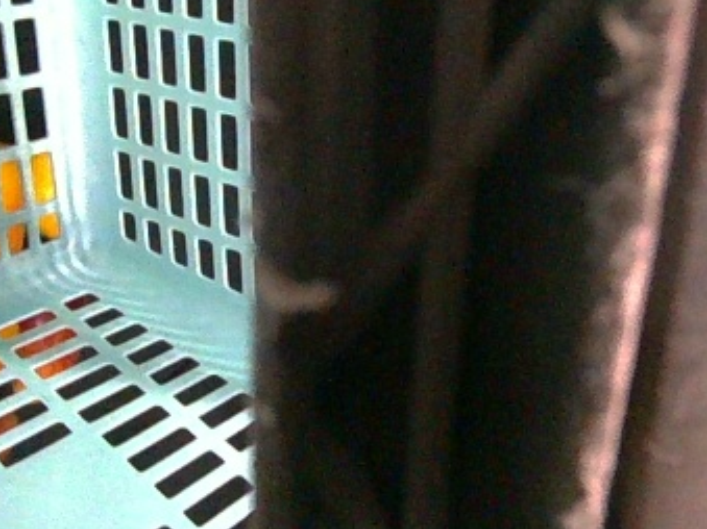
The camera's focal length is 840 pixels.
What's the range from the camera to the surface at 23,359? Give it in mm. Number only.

324

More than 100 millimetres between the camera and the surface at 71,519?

Yes

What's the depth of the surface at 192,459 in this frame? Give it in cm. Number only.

27.9

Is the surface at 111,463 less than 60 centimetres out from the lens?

Yes

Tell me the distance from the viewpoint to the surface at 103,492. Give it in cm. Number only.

26.6

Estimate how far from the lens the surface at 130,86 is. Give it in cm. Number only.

33.3

